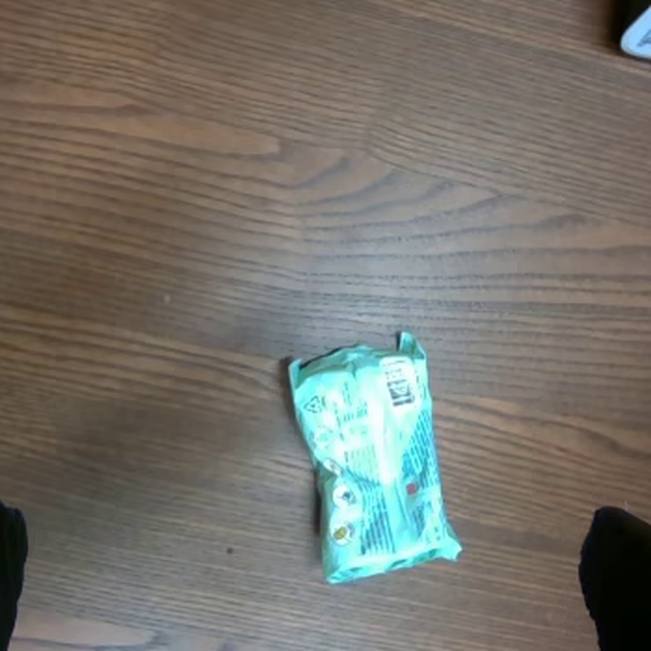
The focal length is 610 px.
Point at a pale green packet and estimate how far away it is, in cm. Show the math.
Position in the image: (361, 389)
Endpoints: (353, 346), (394, 568)
Apparent size = √((394 − 353)² + (568 − 346)²) = 226 px
Physical size ≈ 11.8 cm
Depth = focal length × physical size ÷ apparent size = 610 × 11.8 ÷ 226 = 31.8 cm
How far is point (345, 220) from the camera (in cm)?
34.4
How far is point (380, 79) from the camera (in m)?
0.346
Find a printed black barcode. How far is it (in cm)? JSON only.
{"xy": [395, 371], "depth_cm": 32.5}
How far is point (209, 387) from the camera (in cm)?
33.7
